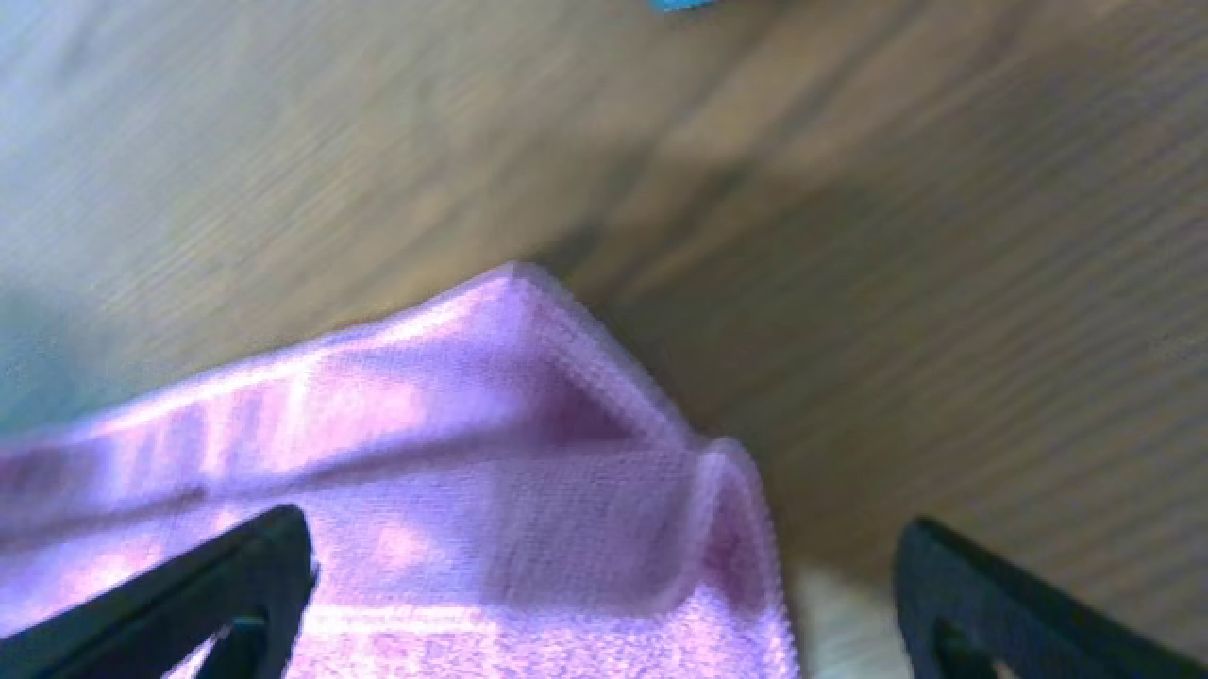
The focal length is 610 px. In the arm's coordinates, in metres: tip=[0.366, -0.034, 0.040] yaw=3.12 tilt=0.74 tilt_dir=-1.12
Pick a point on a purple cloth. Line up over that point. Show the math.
Purple cloth: at (476, 559)
Where the gripper would land: (681, 533)
Offset right in the image ≈ -0.052 m
Offset up in the image ≈ -0.008 m
Image right, in the arm's axes = (cos(yaw), sin(yaw)) = (cos(3.12), sin(3.12)) = (-1.000, 0.022)
Image up, in the arm's axes = (-sin(yaw), cos(yaw)) = (-0.022, -1.000)
Move = offset right × image right + offset up × image up = -0.052 × (-1.000, 0.022) + (-0.008) × (-0.022, -1.000) = (0.052, 0.007) m
Goal = tip + move = (0.366, -0.034) + (0.052, 0.007) = (0.418, -0.027) m
Distance to move = √(0.052² + 0.007²) = 0.052 m
Lined up before moving (within 0.02 m)? 0.052 ≥ 0.02, so no
